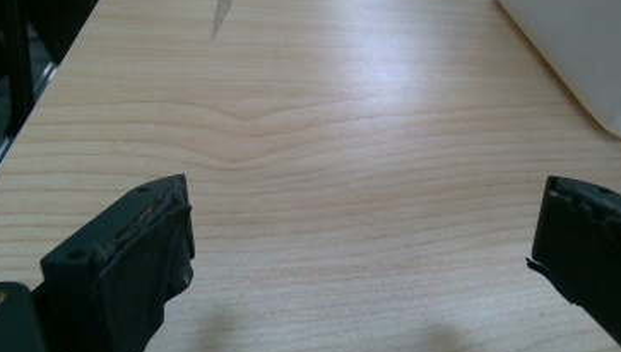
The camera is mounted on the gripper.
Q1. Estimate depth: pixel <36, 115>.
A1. Roughly 0.164 m from the viewpoint.

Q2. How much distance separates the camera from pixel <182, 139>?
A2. That's 0.159 m.

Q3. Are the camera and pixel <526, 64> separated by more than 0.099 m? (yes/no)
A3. yes

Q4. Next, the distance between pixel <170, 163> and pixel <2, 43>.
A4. My estimate is 1.113 m.

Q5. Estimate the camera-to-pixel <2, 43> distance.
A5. Estimated at 0.950 m.

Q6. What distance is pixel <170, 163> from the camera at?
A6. Somewhere near 0.150 m.

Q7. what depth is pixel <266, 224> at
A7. That's 0.133 m.

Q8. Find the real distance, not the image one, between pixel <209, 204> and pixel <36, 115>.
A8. I'd say 0.092 m.

